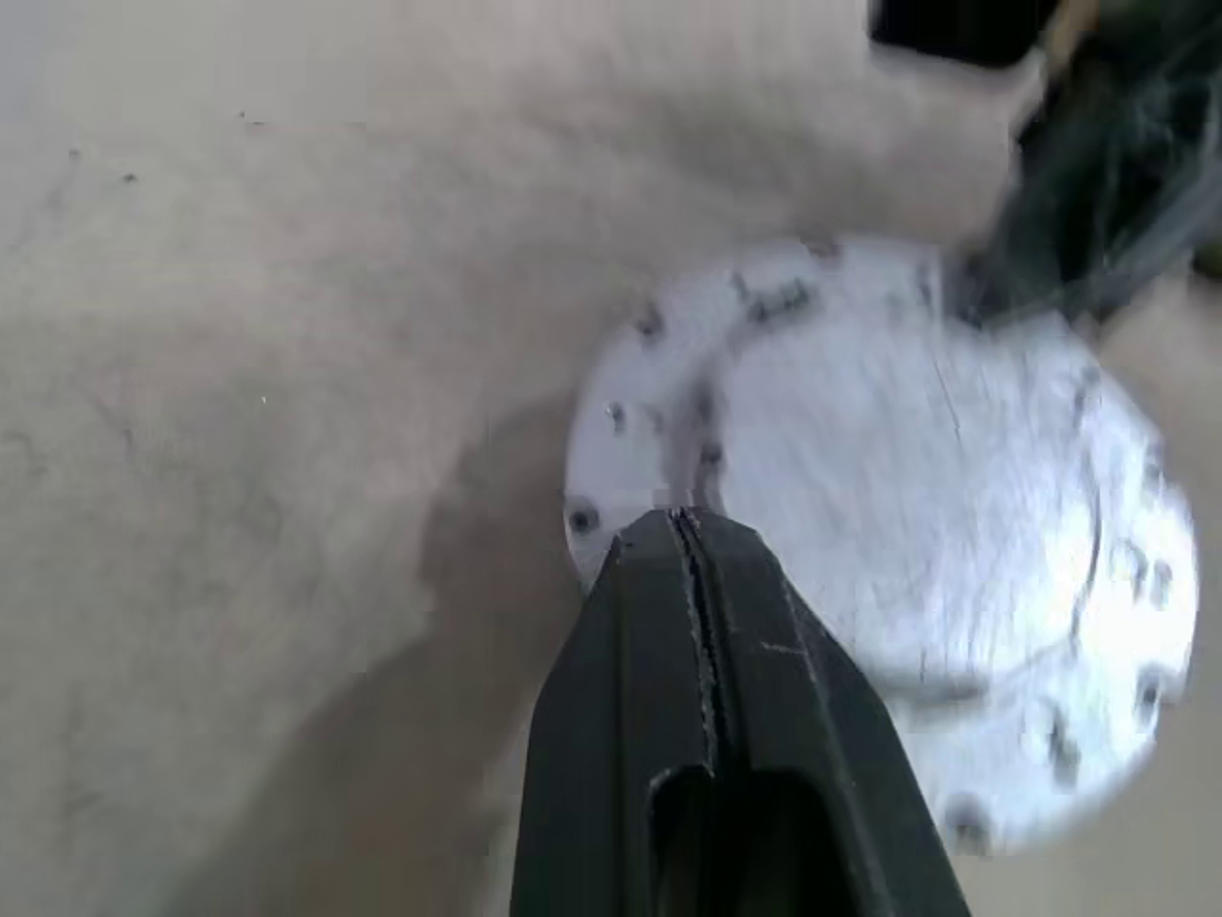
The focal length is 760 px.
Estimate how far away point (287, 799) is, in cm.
10.7
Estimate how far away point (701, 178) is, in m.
0.20
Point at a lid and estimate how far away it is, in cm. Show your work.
Pixel: (917, 516)
Opposite edges: (634, 321), (1173, 700)
Apparent size = sqrt((1173 - 634)^2 + (700 - 321)^2) = 659 px
True size: about 9.7 cm
Distance from the camera = focal length * true size / apparent size = 760 * 9.7 / 659 = 11.2 cm
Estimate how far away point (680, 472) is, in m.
0.11
